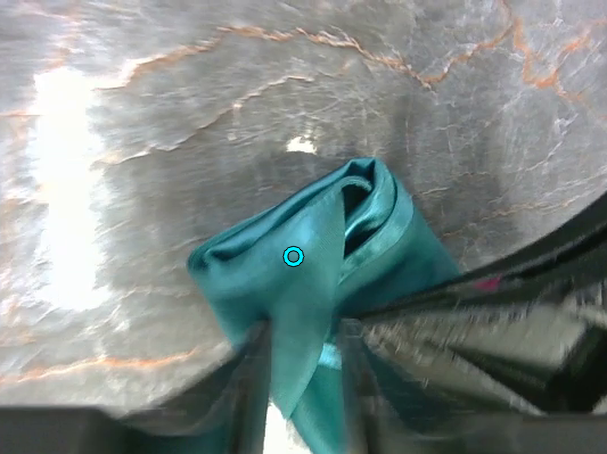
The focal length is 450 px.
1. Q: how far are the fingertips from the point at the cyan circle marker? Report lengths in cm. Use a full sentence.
Distance from the claw tips to the point at the cyan circle marker is estimated at 2.6 centimetres.
